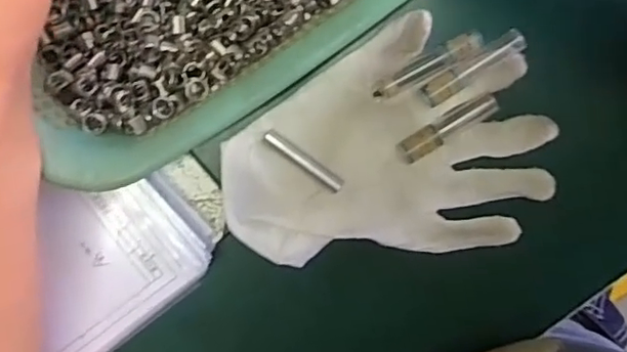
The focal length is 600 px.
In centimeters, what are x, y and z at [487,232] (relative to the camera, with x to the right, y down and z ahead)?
(9.2, 2.9, 32.6)

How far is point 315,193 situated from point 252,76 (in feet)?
0.306

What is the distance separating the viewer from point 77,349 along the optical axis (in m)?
0.315

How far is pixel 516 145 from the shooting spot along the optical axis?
32.4 centimetres

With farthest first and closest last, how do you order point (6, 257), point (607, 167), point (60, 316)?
point (607, 167), point (60, 316), point (6, 257)

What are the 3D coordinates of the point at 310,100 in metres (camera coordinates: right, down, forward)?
(-0.001, -0.041, 0.323)

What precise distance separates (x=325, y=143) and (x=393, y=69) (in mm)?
55

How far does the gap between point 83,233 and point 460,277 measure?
0.799 ft

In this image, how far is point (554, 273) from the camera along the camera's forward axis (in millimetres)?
400

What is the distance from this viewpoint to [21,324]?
0.271 metres

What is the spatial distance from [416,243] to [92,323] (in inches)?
6.82

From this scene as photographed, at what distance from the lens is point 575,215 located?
394 millimetres

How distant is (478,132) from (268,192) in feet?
0.390

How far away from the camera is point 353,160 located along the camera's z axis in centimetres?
32.9

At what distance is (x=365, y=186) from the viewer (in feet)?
1.086

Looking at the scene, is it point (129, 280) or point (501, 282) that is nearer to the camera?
point (129, 280)

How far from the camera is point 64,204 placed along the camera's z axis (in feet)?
1.008

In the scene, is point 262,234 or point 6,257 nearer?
point 6,257

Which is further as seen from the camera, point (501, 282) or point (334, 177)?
point (501, 282)

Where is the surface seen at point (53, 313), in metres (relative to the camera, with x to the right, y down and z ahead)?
(-0.130, 0.068, 0.313)

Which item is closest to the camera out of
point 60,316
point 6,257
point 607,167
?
point 6,257

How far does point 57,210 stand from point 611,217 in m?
0.322

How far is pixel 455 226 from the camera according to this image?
329 millimetres
